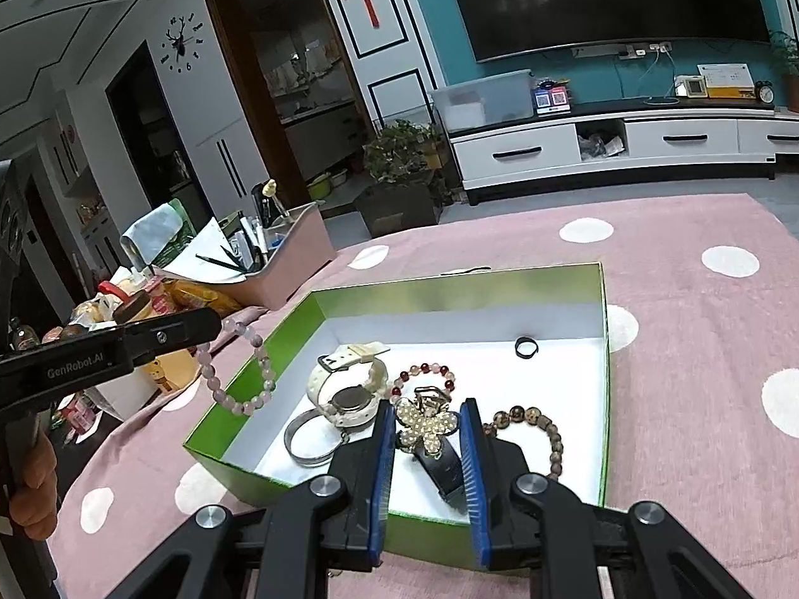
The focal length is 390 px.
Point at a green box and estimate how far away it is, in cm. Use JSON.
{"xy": [465, 316], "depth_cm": 33.7}
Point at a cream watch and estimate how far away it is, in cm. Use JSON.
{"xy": [353, 405], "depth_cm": 30.1}
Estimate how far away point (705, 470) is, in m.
0.18
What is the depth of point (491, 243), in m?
0.52
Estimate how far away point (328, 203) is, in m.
3.05
